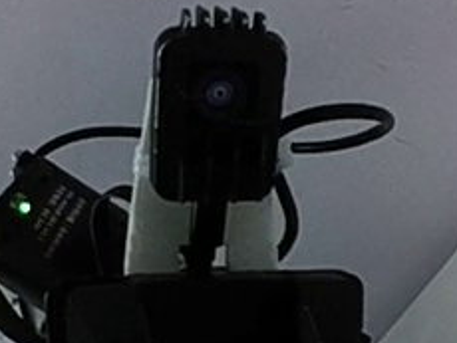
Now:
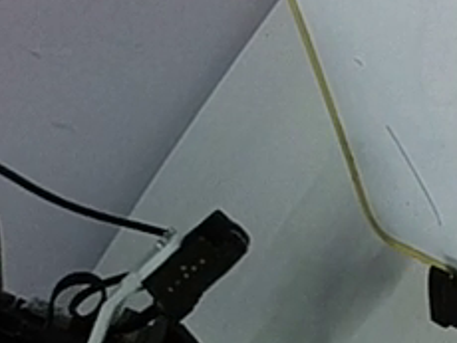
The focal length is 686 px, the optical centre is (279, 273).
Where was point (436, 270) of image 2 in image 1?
out of view
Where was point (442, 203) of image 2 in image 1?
out of view
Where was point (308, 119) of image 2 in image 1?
out of view
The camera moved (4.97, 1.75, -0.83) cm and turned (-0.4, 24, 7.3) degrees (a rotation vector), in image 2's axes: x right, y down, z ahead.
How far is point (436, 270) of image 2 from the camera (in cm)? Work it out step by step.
Match in image 1: out of view, so can't triangulate
Depth by eye: about 34.2 cm
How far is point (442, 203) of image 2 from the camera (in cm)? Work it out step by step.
Match in image 1: out of view, so can't triangulate
Depth by eye: about 32.1 cm
